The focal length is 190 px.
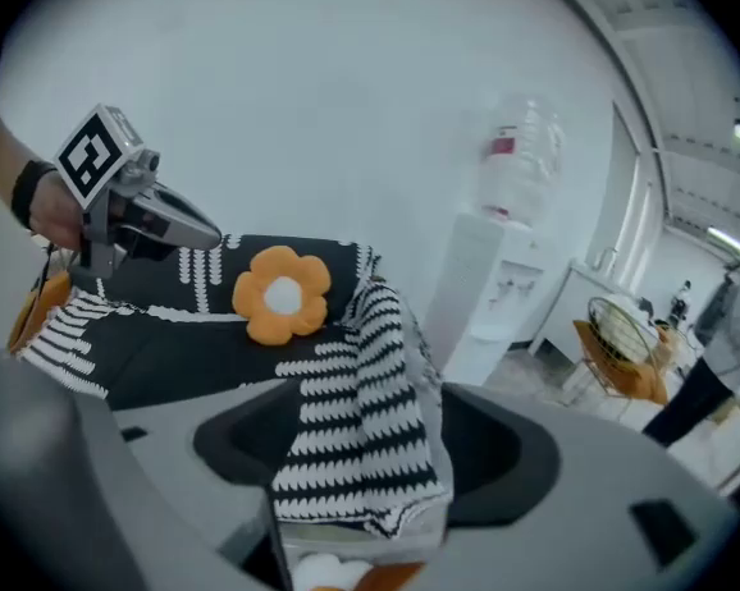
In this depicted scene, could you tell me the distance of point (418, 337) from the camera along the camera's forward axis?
0.45m

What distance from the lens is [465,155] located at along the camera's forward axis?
2.059 ft

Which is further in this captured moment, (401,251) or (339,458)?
(401,251)

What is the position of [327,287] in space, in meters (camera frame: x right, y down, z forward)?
(-0.140, -0.027, 0.630)

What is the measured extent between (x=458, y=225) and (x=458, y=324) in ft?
1.31

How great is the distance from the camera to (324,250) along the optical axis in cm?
66.1

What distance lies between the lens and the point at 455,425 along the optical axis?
7.5cm

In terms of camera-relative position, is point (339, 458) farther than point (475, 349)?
No

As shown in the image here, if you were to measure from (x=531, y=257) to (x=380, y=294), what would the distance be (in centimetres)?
54.3

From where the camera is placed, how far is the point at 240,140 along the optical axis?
1.535 ft

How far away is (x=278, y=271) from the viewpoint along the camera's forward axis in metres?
0.57

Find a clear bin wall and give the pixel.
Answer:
(352, 541)

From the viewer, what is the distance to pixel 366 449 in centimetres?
31.6

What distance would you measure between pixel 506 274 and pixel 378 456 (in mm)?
635

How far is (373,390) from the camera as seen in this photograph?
1.264 feet

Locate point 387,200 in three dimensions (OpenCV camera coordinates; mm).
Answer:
(64, -349, 671)

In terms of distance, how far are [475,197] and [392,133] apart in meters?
0.41
